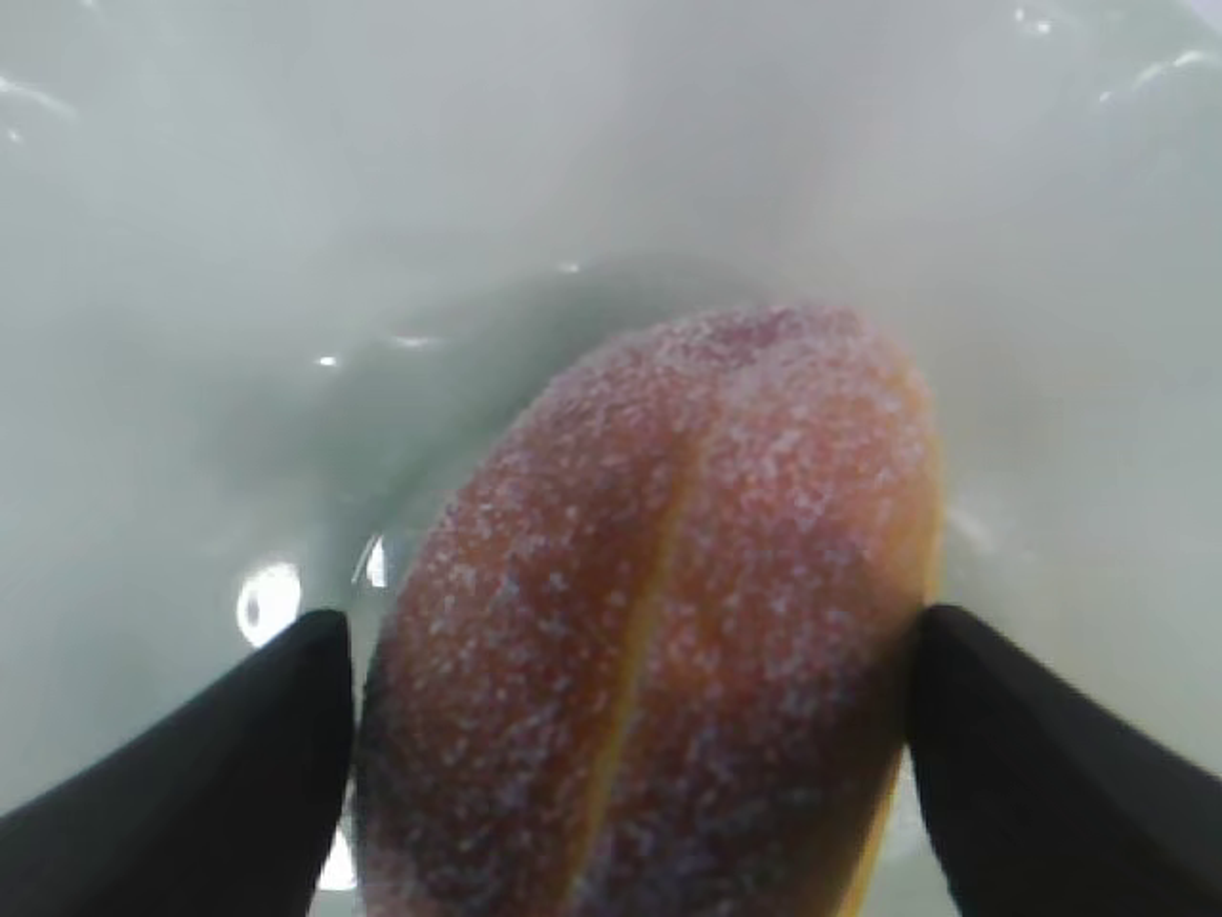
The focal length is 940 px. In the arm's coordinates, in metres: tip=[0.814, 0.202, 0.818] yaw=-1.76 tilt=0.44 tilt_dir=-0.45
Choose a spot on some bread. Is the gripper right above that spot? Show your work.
Bread: at (669, 575)
Spot straight below the gripper: (630, 674)
Error right in the image ≈ 0.000 m
Error up in the image ≈ 0.015 m
Image right, in the arm's axes = (cos(yaw), sin(yaw)) = (cos(-1.76), sin(-1.76)) = (-0.188, -0.982)
Image up, in the arm's axes = (-sin(yaw), cos(yaw)) = (0.982, -0.188)
Move = error right × image right + error up × image up = 0.000 × (-0.188, -0.982) + 0.015 × (0.982, -0.188) = (0.015, -0.003) m
Goal = tip + move = (0.814, 0.202) + (0.015, -0.003) = (0.829, 0.199) m
Length of the move = √(0.015² + (-0.003)²) = 0.015 m
Lined up (within 0.02 m)? 0.015 < 0.02, so yes
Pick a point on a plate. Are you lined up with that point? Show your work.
Plate: at (575, 155)
Spot straight below the gripper: (630, 674)
Error right in the image ≈ -0.006 m
Error up in the image ≈ 0.071 m
Image right, in the arm's axes = (cos(yaw), sin(yaw)) = (cos(-1.76), sin(-1.76)) = (-0.188, -0.982)
Image up, in the arm's axes = (-sin(yaw), cos(yaw)) = (0.982, -0.188)
Move = error right × image right + error up × image up = -0.006 × (-0.188, -0.982) + 0.071 × (0.982, -0.188) = (0.071, -0.007) m
Goal = tip + move = (0.814, 0.202) + (0.071, -0.007) = (0.885, 0.195) m
Length of the move = √(0.071² + (-0.007)²) = 0.071 m
Lined up (within 0.02 m)? 0.071 ≥ 0.02, so no
